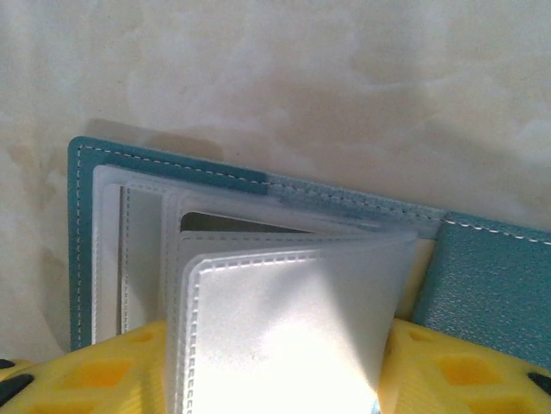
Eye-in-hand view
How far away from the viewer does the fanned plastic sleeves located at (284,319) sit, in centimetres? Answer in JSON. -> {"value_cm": 7.1}
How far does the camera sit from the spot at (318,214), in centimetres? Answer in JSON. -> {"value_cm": 8.5}
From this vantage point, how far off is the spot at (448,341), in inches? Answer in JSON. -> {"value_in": 3.0}
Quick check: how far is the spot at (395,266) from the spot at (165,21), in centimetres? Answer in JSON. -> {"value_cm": 8.4}
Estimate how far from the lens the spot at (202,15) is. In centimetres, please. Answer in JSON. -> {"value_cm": 8.4}
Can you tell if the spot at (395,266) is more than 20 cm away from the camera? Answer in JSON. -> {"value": false}
